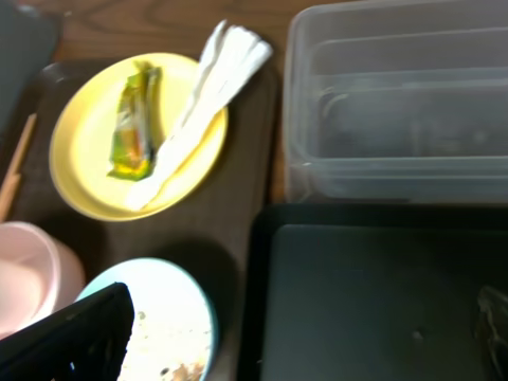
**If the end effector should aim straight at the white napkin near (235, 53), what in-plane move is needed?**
left by 60 mm and up by 53 mm

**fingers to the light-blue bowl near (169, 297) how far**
approximately 227 mm

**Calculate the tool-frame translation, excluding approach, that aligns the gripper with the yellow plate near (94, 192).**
left by 204 mm and down by 73 mm

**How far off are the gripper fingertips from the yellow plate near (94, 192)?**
approximately 320 mm

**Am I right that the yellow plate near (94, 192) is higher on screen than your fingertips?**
yes

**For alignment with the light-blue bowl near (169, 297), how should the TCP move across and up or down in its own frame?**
left by 108 mm and down by 131 mm

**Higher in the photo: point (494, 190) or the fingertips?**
point (494, 190)

